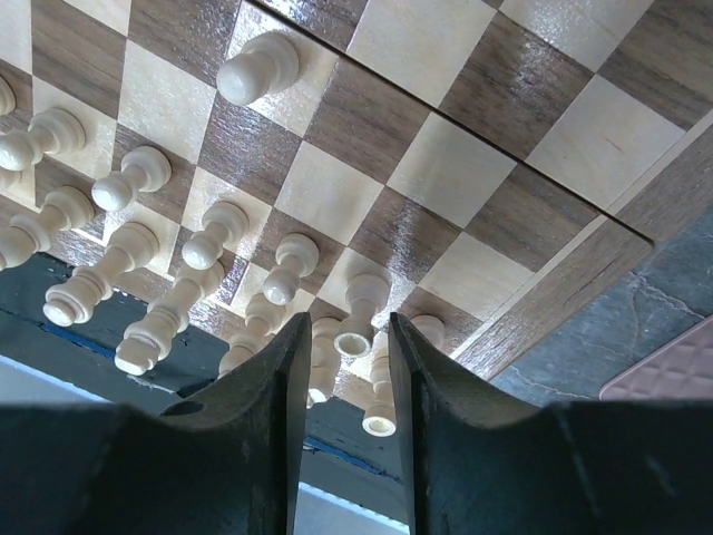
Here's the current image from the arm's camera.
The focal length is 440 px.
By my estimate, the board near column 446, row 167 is 136 mm from the camera.
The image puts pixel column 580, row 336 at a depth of 196 mm.
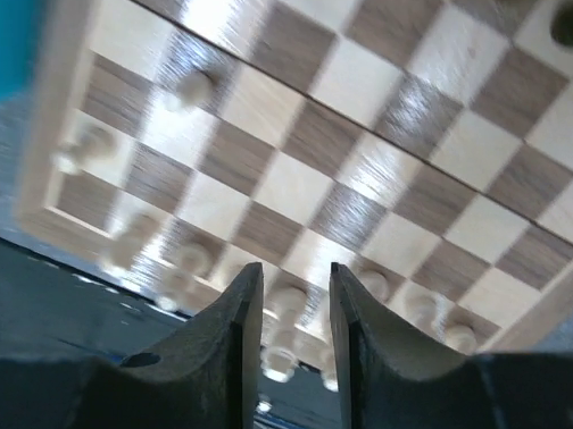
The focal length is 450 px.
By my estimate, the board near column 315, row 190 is 214 mm from the camera.
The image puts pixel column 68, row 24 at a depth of 193 mm.
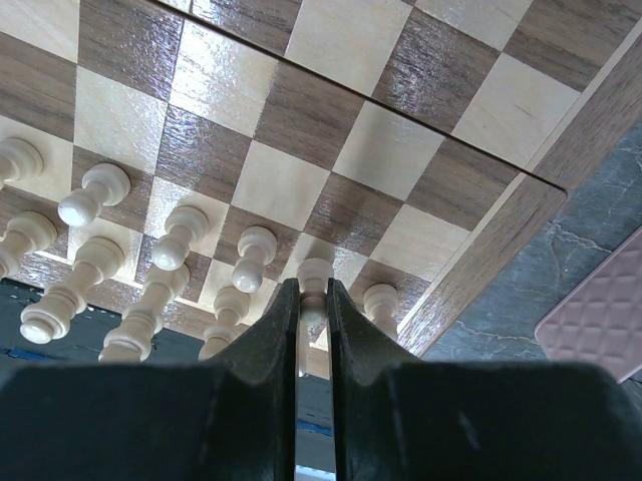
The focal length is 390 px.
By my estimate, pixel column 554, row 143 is 134 mm from the camera.
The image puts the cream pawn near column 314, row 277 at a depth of 162 mm.
